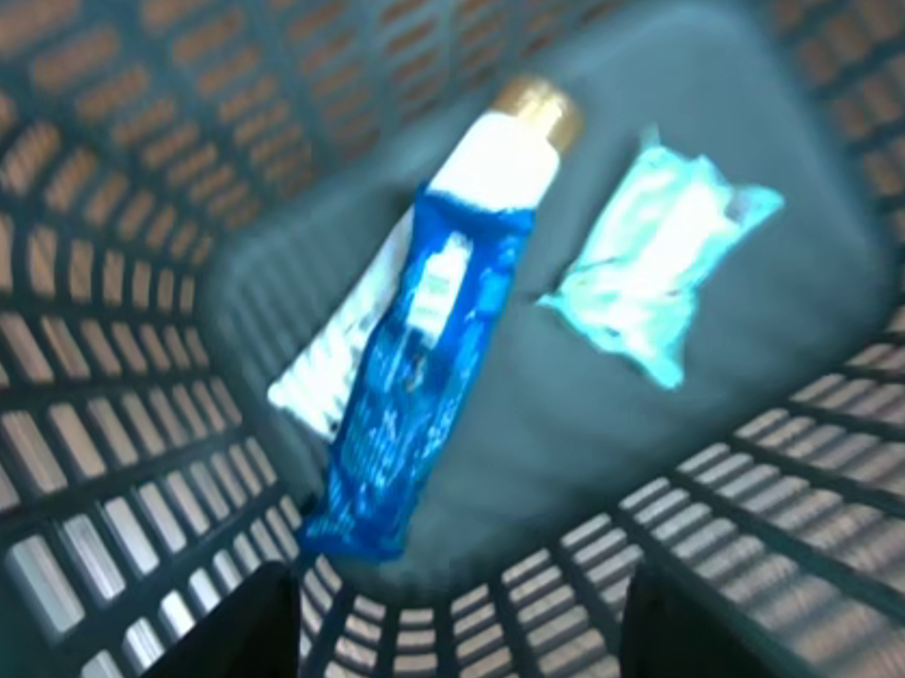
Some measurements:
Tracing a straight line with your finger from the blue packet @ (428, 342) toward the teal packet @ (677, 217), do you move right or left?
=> right
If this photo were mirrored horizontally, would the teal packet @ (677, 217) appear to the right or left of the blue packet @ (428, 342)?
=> left
